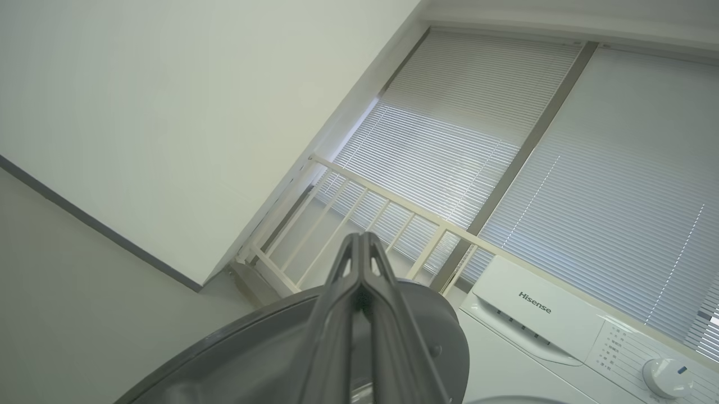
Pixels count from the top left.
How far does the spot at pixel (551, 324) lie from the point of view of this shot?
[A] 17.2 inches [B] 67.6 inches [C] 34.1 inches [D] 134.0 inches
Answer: A
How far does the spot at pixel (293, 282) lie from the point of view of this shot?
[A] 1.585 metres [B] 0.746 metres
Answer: A
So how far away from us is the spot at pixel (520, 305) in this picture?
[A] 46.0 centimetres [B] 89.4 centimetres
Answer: A
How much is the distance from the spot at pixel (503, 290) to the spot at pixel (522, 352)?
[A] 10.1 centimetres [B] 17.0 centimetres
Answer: A
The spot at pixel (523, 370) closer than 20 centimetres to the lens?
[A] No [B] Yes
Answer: A
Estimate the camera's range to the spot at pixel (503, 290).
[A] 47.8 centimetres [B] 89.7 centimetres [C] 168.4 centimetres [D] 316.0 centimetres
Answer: A
